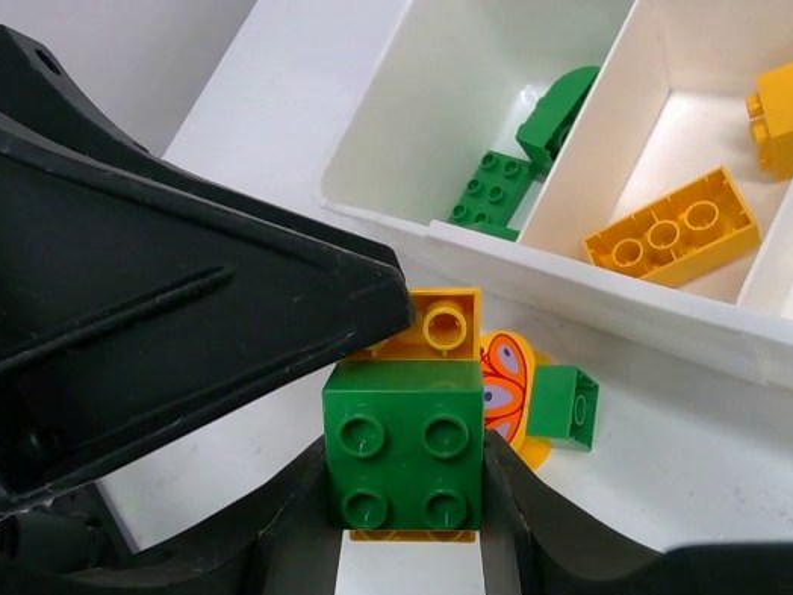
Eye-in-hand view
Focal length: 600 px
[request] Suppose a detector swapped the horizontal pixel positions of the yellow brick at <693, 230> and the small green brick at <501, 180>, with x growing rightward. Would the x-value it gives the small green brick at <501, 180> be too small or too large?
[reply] too large
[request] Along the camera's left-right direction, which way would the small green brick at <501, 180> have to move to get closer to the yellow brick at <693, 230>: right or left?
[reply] right
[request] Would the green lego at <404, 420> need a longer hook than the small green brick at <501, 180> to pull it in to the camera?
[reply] no
